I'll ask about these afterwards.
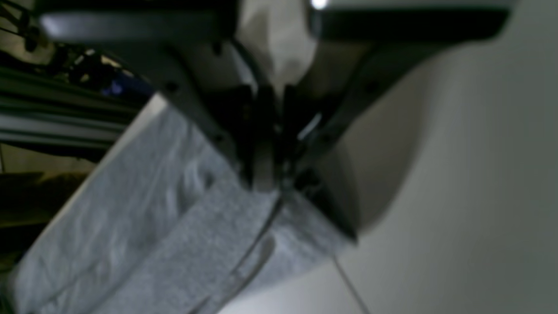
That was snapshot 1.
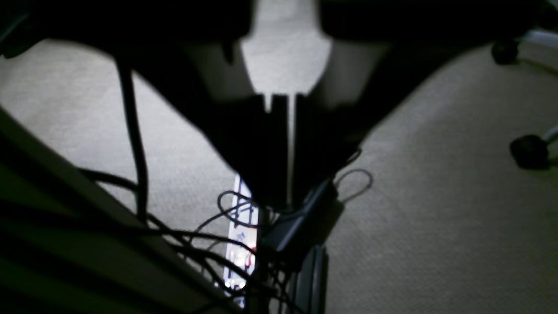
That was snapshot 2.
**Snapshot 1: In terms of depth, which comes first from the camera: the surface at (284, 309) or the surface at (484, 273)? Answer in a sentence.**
For the surface at (284, 309) versus the surface at (484, 273), closer to the camera is the surface at (484, 273).

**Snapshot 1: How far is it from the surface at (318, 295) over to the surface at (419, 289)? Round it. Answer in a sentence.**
The distance of the surface at (318, 295) from the surface at (419, 289) is about 2 inches.

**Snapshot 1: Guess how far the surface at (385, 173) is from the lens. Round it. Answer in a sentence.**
The distance from the camera to the surface at (385, 173) is 6 inches.

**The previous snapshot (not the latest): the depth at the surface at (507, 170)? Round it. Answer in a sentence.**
The surface at (507, 170) lies at roughly 5 inches from the camera.

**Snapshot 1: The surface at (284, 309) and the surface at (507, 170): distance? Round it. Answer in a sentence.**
A straight line from the surface at (284, 309) to the surface at (507, 170) would be 6 inches long.

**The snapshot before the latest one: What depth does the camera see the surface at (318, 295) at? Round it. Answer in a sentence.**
The image puts the surface at (318, 295) at a depth of 7 inches.

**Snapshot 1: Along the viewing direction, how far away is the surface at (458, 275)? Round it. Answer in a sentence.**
The distance from the camera to the surface at (458, 275) is 5 inches.

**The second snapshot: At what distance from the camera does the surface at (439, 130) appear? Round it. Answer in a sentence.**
The surface at (439, 130) sits 28 inches from the camera.

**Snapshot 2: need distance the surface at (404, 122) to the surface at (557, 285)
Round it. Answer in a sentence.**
The segment joining the surface at (404, 122) and the surface at (557, 285) has a length of 18 inches.

